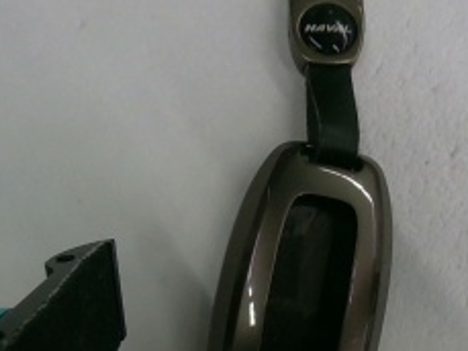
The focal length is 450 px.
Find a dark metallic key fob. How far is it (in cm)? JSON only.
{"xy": [297, 335], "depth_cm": 10.8}
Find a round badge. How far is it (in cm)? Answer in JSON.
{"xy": [325, 29], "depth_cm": 11.9}
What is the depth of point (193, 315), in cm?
12.3
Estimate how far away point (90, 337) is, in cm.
8.3
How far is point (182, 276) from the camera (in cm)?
12.3
